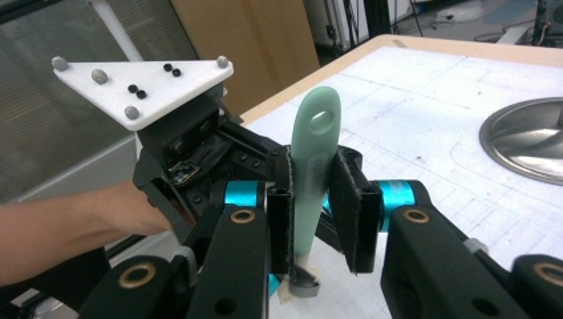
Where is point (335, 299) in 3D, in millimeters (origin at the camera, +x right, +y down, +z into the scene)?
(47, 124, 253)

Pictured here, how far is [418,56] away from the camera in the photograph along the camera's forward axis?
546 millimetres

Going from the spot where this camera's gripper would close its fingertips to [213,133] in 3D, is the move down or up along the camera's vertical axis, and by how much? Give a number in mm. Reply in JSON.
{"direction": "up", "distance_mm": 24}

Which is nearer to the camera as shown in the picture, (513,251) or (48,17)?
(513,251)

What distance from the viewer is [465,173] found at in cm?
30.8

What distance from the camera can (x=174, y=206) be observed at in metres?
0.183

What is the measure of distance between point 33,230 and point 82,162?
1998 mm

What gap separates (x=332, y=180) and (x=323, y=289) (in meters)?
0.184

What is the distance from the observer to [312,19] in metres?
2.309

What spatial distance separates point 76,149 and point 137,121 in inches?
87.21

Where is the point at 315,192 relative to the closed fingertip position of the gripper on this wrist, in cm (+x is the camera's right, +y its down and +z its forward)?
(0.6, 0.8, 1.1)

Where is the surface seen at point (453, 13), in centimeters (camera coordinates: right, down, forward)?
(143.7, -121.0, 238.9)

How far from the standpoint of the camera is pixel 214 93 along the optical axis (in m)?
0.182

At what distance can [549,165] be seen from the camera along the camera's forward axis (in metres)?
0.276

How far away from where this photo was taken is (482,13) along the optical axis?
2.206 m

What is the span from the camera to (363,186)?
83 mm

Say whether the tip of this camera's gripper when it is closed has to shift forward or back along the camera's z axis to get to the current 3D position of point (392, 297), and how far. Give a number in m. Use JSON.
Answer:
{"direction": "back", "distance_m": 0.039}

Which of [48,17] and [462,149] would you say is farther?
[48,17]

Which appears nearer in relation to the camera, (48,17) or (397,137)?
(397,137)

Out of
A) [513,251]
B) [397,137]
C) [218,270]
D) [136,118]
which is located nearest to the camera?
[218,270]

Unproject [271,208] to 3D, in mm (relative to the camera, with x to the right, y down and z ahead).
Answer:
(-3, 14, 81)

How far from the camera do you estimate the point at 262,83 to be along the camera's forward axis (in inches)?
72.52

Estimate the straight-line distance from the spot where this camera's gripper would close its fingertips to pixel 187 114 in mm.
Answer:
95

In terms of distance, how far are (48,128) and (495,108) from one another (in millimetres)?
2253

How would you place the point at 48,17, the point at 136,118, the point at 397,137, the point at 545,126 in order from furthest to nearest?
the point at 48,17 > the point at 397,137 > the point at 545,126 > the point at 136,118

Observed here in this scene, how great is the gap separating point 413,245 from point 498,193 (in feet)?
0.932

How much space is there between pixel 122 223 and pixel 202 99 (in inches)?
6.05
